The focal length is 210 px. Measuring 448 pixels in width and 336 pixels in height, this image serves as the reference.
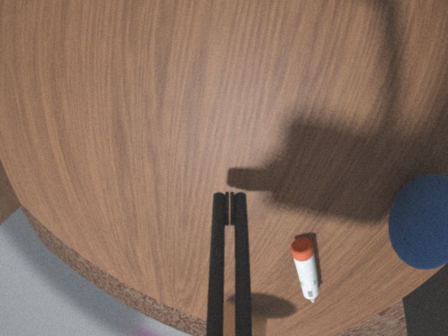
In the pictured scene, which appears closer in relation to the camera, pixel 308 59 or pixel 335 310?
pixel 308 59

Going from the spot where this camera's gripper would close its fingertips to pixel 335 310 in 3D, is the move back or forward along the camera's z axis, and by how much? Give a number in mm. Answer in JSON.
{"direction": "forward", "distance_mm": 74}

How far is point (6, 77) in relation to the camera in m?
0.162

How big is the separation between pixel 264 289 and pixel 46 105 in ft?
1.027

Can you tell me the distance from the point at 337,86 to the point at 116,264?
385mm

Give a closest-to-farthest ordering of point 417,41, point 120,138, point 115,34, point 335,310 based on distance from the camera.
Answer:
point 417,41
point 115,34
point 120,138
point 335,310

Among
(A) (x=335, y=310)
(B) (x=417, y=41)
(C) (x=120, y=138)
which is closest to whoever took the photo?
(B) (x=417, y=41)

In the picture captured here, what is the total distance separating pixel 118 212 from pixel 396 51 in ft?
0.883

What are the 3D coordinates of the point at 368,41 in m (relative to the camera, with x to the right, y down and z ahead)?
(0.071, -0.062, 0.072)

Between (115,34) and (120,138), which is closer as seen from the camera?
(115,34)

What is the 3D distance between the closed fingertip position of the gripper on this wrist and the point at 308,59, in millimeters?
91

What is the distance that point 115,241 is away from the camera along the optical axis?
252 millimetres

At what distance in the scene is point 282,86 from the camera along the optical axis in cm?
9.9

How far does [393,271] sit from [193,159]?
21.7cm

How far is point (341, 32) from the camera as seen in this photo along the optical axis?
0.246 ft

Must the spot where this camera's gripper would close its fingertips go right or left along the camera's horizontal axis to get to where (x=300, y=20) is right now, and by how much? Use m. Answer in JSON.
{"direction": "right", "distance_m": 0.033}

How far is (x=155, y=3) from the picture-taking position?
9.0 cm

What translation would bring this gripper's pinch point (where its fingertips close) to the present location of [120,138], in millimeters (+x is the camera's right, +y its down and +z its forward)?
(-84, -42, 21)

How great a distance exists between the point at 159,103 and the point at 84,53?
80mm

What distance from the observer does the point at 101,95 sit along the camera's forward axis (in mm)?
133

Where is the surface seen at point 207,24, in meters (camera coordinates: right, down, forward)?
(-0.009, -0.075, 0.091)

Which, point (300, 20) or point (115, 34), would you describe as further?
point (115, 34)

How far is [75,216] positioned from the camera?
262 millimetres

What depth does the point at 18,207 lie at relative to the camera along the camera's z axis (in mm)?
407

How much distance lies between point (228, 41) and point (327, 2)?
55 mm

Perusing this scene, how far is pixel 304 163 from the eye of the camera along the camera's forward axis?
0.385 feet

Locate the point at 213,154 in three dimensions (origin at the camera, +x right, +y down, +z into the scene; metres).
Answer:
(-0.006, -0.009, 0.132)
